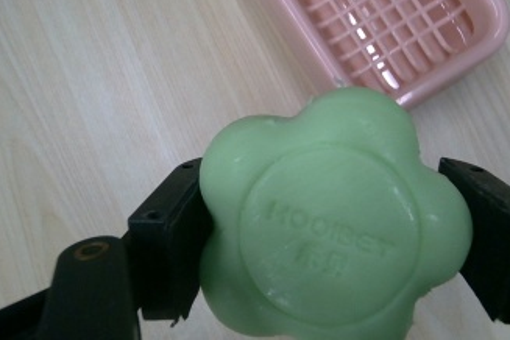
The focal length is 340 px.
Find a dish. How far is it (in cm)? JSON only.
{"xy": [387, 25], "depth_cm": 16.5}
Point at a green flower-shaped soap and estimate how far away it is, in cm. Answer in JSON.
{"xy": [329, 223], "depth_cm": 6.7}
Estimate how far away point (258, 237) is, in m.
0.069
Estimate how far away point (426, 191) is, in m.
0.070
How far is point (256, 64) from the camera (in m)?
0.181
